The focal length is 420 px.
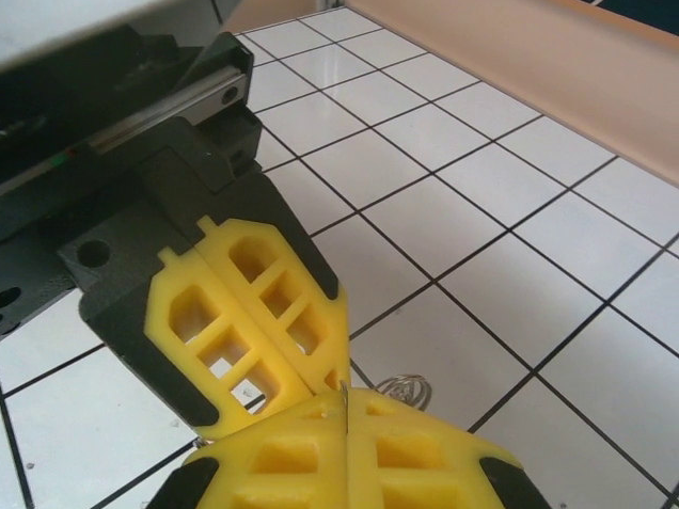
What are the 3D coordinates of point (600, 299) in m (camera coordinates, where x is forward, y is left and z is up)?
(0.343, -0.214, -0.037)

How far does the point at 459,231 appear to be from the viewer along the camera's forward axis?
1.269 ft

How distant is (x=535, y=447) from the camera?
10.46 inches

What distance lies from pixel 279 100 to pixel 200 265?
46.4 centimetres

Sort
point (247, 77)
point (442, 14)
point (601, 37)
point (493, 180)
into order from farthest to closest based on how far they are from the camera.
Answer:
point (442, 14), point (601, 37), point (493, 180), point (247, 77)

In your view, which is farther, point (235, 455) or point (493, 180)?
point (493, 180)

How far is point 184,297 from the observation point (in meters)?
0.096

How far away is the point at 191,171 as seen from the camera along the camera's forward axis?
0.328 feet

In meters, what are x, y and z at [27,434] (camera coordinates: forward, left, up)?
(0.256, 0.193, -0.112)

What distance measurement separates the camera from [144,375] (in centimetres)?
8.7

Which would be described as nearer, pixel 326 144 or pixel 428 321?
pixel 428 321

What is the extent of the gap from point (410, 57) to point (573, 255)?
0.385m

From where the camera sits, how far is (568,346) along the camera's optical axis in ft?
1.030

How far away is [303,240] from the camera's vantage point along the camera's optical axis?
0.112 m

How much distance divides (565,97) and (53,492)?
62.8cm

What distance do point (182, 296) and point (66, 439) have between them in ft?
0.763

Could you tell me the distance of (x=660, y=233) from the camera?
0.395 m

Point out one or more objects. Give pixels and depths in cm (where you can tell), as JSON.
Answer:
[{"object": "thin metal wire", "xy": [344, 395]}, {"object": "beige wall", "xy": [531, 62], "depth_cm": 54.3}]
